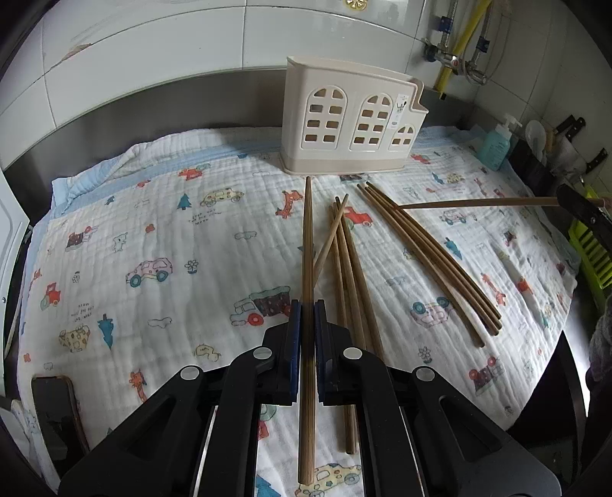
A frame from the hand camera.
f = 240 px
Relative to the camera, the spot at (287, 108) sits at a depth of 24.3 cm.
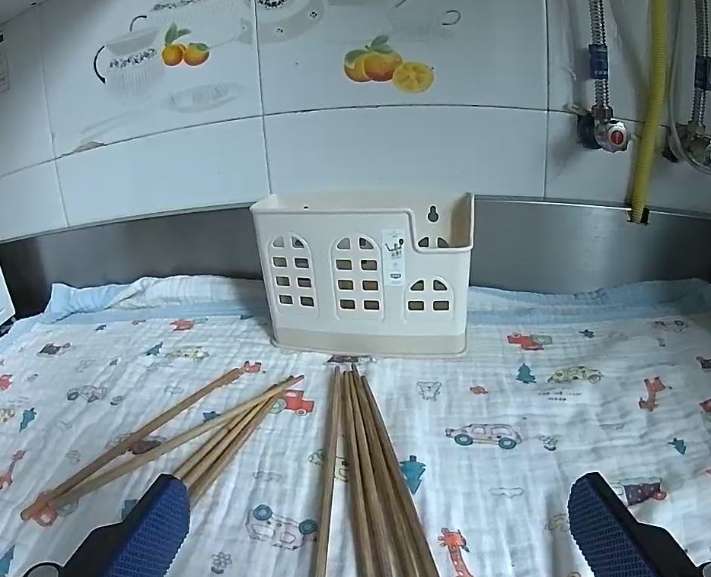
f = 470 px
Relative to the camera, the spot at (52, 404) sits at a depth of 39.0 cm.
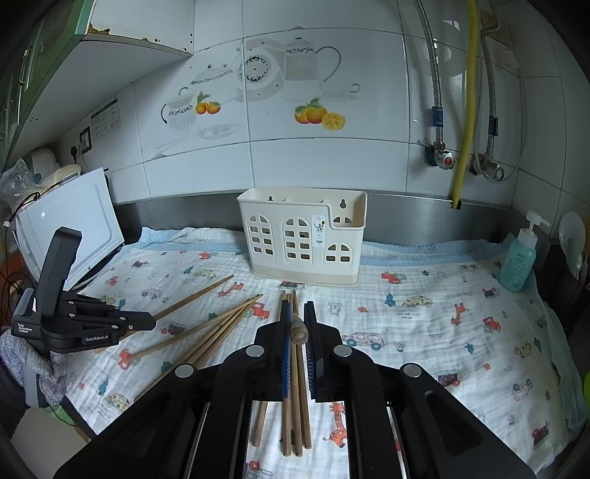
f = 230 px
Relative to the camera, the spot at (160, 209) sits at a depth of 53.7 cm.
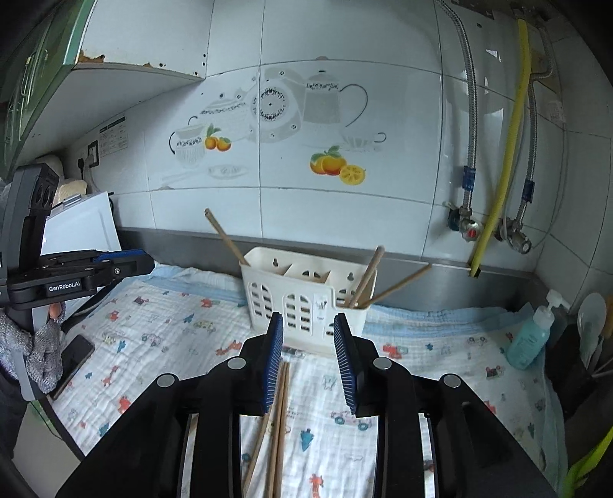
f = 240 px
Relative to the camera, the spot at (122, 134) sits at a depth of 43.7 cm.
